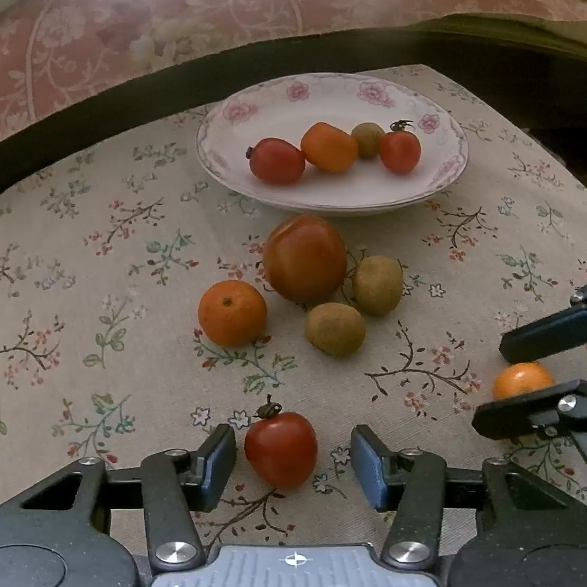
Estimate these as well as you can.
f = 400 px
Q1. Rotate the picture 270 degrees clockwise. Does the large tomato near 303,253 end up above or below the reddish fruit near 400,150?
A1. Below.

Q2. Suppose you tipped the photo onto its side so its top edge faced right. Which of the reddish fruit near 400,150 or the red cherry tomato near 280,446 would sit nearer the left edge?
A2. The red cherry tomato.

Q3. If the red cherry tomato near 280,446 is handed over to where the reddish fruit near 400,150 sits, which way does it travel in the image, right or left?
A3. Right.

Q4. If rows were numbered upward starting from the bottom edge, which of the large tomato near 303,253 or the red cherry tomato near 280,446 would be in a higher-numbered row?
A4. The large tomato.

